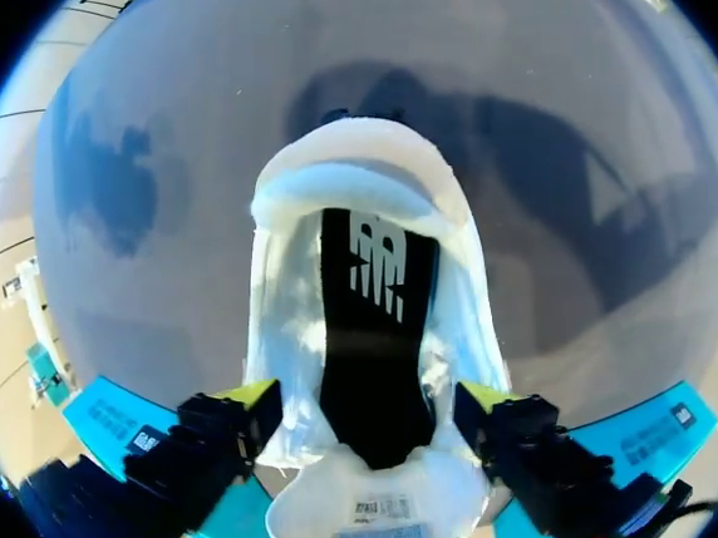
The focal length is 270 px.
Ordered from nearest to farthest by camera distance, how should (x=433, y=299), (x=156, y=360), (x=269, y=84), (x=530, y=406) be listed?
(x=530, y=406)
(x=433, y=299)
(x=269, y=84)
(x=156, y=360)

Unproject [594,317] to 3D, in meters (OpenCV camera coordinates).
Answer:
(0.203, 0.039, 0.160)

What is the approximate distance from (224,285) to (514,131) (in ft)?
0.789

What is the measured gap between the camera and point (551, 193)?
5.60 inches

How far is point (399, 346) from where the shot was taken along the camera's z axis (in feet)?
0.445

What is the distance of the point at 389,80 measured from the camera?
0.453 ft

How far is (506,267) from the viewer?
0.162 meters

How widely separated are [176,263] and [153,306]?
71mm

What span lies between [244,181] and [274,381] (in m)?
0.138

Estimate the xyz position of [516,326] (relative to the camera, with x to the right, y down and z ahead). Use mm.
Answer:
(119, 43, 172)

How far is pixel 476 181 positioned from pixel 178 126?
0.770 feet

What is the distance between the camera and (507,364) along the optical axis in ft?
0.595

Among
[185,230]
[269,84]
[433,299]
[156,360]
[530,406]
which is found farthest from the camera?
[156,360]

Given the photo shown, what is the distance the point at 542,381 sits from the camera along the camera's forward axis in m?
0.183

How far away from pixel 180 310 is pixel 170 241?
0.066 meters

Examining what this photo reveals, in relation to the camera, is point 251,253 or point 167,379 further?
point 167,379

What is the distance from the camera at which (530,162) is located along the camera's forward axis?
13.9 centimetres

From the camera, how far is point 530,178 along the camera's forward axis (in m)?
0.143

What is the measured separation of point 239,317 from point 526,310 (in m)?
0.226

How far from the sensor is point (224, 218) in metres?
0.178

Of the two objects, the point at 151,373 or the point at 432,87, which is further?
the point at 151,373

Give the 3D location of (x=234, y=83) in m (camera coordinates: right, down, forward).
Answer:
(-0.095, -0.141, 0.148)

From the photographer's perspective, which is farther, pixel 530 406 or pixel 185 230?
pixel 185 230
